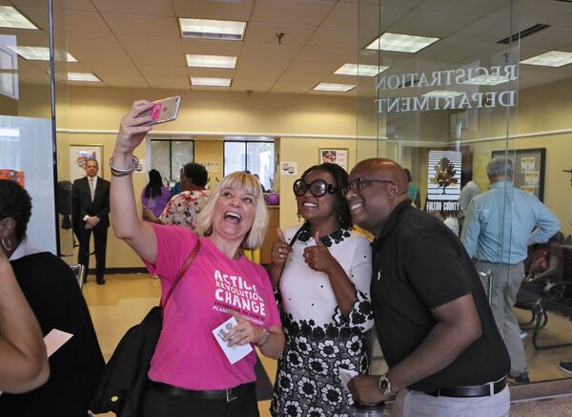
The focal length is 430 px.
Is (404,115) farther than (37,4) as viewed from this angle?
Yes

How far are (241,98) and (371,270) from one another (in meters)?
6.49

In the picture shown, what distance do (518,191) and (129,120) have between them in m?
3.38

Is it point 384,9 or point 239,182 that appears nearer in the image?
point 239,182

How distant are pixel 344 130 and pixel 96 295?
5034 millimetres

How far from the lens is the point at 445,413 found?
51.4 inches

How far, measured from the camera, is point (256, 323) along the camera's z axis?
131 cm

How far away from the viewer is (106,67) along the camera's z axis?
5.84 m

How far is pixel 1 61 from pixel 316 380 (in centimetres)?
218

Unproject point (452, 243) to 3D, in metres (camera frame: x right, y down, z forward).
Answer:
(0.48, 0.10, 1.23)

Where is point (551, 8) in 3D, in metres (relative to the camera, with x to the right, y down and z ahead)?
(2.46, -1.86, 3.95)

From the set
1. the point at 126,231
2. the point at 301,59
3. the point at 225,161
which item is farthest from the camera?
the point at 225,161

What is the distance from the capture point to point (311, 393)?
1524 millimetres

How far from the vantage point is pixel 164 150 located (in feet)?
36.4

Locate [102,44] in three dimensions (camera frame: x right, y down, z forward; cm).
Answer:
(-209, -187, 485)

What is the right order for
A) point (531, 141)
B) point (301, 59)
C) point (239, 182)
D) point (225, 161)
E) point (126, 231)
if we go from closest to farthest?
point (126, 231)
point (239, 182)
point (301, 59)
point (531, 141)
point (225, 161)

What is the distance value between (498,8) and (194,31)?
10.1 ft

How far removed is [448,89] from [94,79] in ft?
18.8

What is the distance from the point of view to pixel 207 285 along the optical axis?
1274mm

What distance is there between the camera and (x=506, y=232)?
2662mm

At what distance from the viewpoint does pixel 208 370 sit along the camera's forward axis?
1.24 metres

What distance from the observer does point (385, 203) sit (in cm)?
140

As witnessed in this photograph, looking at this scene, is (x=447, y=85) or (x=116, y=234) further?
(x=447, y=85)
